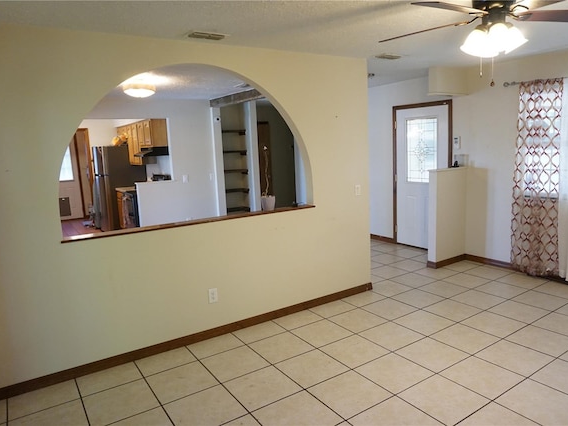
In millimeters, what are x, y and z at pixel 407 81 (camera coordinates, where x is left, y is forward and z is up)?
(-1704, 5741, 1813)

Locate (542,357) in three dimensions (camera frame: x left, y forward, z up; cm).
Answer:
(-183, 293, -102)

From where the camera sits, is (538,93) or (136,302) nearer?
(136,302)

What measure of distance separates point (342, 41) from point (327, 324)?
2.39m

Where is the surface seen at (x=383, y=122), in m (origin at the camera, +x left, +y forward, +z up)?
(-1.48, 6.20, 1.35)

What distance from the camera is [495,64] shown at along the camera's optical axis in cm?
480

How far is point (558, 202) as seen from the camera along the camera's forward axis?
4.34 metres

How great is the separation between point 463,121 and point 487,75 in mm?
586

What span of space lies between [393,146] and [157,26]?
162 inches

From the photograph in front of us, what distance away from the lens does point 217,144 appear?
683 cm

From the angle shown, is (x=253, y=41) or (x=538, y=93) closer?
(x=253, y=41)

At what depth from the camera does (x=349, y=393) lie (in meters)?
2.62

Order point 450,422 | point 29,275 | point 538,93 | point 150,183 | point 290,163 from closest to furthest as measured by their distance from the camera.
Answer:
point 450,422, point 29,275, point 538,93, point 150,183, point 290,163

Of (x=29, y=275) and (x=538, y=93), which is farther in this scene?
(x=538, y=93)

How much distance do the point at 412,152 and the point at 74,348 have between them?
15.5ft

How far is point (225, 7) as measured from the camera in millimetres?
2481

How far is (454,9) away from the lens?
6.97ft

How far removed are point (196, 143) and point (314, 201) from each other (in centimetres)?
341

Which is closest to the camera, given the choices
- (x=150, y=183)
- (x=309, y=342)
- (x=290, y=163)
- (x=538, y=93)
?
(x=309, y=342)

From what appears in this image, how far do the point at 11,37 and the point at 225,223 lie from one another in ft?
6.18

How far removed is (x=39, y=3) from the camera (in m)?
2.29

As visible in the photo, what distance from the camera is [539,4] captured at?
2194 mm

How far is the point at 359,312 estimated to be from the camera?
3896mm
